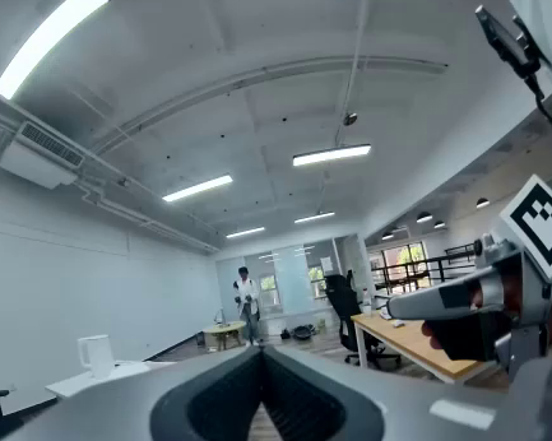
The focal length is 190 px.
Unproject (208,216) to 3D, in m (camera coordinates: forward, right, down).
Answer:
(5.640, -2.026, -0.171)

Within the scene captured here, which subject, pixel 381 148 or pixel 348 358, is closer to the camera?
pixel 348 358

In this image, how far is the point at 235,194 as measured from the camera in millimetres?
4856

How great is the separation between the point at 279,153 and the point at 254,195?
1694 millimetres

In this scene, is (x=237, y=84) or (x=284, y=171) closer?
(x=237, y=84)

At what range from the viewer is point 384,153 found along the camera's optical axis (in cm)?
402.8

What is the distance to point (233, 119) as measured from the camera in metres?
2.69

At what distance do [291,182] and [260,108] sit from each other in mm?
2443

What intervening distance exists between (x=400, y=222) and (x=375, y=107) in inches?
123.54

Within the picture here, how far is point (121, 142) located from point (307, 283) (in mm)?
5118

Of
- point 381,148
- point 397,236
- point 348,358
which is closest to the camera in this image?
point 348,358

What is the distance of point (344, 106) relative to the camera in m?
2.13

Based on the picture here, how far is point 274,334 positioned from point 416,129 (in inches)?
190.91

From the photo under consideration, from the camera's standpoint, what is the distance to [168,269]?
3995 mm

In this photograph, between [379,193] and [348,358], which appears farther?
[379,193]

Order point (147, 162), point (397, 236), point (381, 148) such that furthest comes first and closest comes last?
point (397, 236) > point (381, 148) > point (147, 162)

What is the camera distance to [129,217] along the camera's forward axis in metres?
2.78

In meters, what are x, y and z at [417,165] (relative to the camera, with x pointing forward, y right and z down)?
(3.211, 2.606, -1.107)

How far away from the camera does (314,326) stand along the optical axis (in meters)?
3.69

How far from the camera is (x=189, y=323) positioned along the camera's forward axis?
4060 mm

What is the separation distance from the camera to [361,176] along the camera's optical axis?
4.98 m

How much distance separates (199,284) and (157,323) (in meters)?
2.11

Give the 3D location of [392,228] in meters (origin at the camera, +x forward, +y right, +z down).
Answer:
(4.736, 3.046, 0.134)
